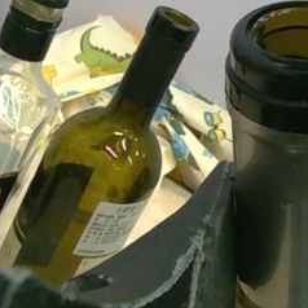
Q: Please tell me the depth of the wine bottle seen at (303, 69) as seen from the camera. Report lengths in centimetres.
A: 8.8 centimetres
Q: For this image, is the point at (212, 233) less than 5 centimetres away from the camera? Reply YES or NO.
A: NO
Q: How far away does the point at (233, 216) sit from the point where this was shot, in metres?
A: 0.119 metres
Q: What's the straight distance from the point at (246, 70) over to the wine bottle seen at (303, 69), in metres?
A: 0.010 metres
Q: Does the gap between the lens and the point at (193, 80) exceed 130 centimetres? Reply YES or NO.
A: NO
